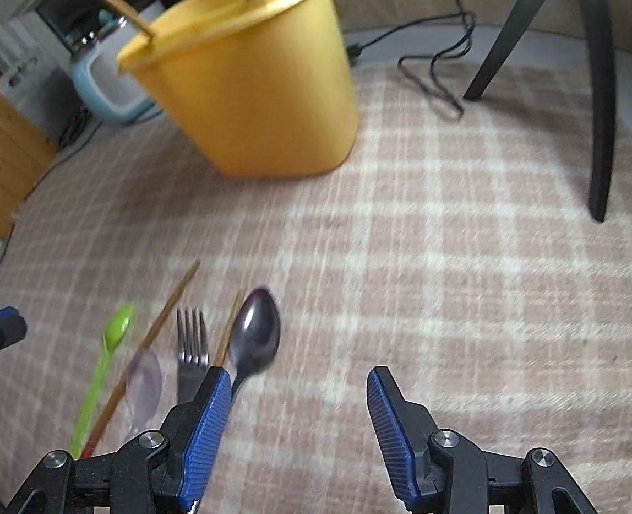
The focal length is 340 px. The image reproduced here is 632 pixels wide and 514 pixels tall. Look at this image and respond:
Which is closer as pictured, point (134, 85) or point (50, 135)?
point (134, 85)

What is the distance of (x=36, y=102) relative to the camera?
0.489 meters

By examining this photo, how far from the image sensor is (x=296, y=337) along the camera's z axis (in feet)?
0.632

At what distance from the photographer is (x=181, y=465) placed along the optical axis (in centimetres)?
6.6

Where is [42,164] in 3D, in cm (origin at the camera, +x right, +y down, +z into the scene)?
(-57.6, -21.5, 53.1)

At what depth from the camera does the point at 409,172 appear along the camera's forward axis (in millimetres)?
230

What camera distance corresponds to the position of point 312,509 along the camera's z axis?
0.456ft

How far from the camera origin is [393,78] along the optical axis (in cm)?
29.5

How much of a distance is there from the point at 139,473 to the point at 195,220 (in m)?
0.235

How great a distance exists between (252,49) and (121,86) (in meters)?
0.377

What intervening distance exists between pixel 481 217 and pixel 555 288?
0.212 feet

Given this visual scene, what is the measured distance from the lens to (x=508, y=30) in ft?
0.562

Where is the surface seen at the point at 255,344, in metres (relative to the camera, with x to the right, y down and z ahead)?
(-0.034, 0.049, 0.183)

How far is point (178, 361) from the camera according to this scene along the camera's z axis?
207 mm

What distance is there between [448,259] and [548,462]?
0.140 meters

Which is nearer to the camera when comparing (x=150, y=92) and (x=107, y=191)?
(x=150, y=92)

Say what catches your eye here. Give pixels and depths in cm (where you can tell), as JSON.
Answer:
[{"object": "red-tipped chopstick", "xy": [116, 396], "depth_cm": 20.6}, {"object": "metal fork", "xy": [190, 355], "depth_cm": 20.3}, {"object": "yellow tub", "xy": [256, 81], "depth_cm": 17.3}, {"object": "clear plastic spoon", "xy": [142, 383]}, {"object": "metal spoon", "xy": [253, 339], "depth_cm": 18.3}, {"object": "cable", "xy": [433, 59]}]

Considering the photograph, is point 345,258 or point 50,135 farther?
point 50,135
